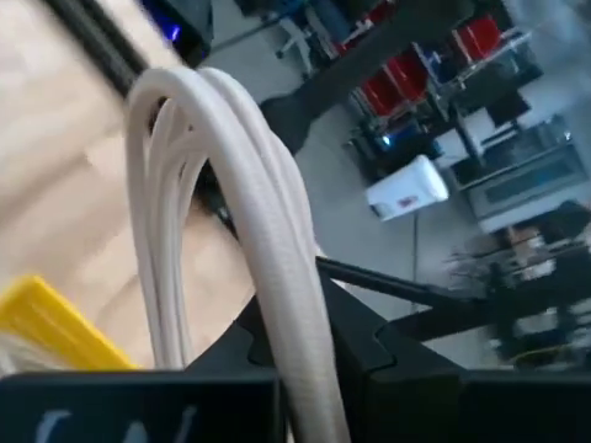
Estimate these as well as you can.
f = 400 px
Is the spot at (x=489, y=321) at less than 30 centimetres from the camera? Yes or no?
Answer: No.
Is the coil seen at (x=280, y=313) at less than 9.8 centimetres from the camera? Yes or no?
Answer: Yes.
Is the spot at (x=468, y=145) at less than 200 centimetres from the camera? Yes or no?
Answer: No.
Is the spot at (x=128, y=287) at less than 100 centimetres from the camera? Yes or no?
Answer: Yes.
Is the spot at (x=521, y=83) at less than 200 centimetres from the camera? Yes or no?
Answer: No.
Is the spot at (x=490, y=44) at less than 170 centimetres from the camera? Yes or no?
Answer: No.
